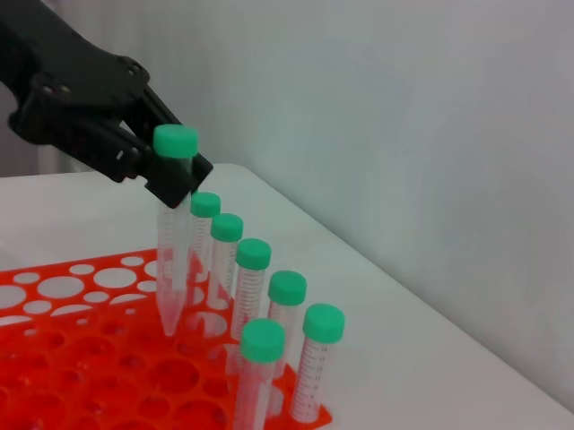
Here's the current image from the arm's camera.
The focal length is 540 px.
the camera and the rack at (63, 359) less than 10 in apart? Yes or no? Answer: No.
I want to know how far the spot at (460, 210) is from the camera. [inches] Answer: Approximately 18.5 in.
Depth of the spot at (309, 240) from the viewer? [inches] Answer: Approximately 22.5 in.
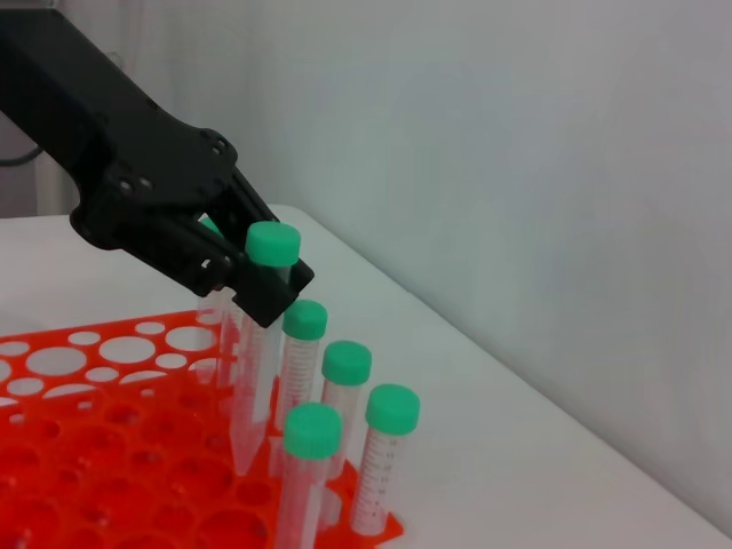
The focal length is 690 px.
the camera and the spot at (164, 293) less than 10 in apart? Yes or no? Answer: No.
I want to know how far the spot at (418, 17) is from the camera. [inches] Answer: Approximately 21.9 in.
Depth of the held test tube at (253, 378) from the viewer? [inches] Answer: Approximately 12.8 in.
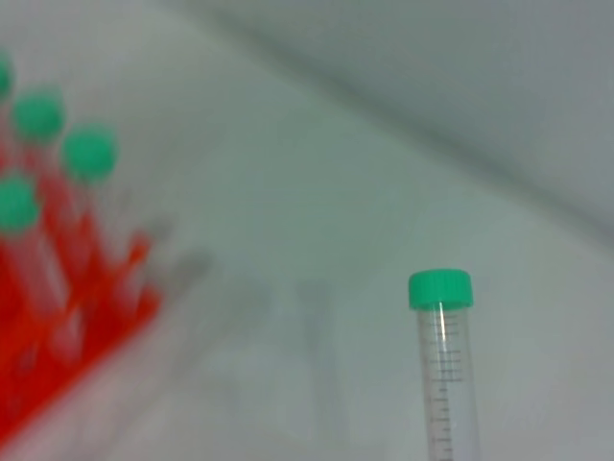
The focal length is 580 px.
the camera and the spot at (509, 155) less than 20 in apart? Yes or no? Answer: Yes.
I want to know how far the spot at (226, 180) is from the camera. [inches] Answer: Approximately 14.9 in.
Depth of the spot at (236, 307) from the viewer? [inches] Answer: Approximately 12.9 in.
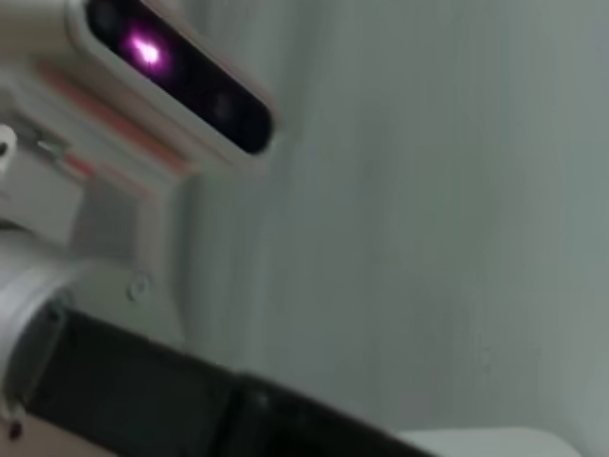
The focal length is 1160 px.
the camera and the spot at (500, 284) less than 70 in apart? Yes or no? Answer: Yes.
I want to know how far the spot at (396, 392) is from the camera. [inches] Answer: Approximately 39.2 in.
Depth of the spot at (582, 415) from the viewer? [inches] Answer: Approximately 29.0 in.
